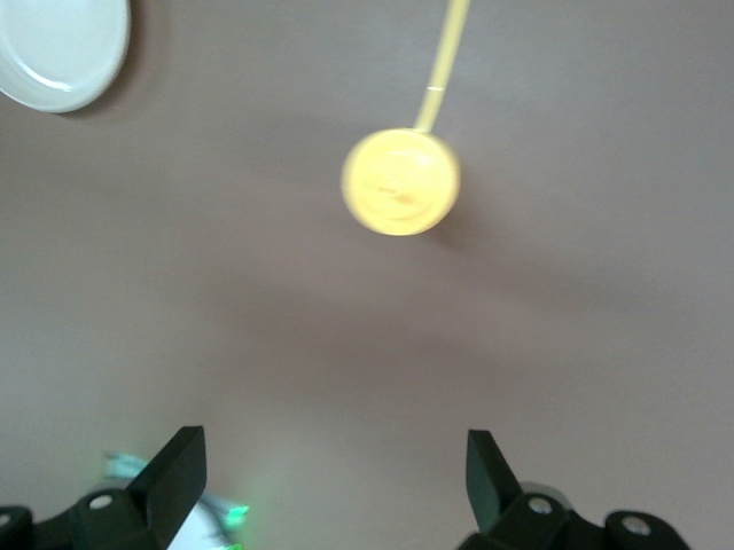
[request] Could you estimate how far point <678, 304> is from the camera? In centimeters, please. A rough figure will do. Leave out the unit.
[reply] 40
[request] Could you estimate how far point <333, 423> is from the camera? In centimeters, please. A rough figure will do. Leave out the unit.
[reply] 51
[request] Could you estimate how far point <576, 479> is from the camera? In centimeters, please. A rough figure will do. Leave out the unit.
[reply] 47
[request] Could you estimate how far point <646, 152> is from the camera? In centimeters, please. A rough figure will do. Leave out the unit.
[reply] 37
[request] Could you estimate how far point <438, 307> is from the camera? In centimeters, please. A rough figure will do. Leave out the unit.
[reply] 45
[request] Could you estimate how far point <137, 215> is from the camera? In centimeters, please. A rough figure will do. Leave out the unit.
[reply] 49
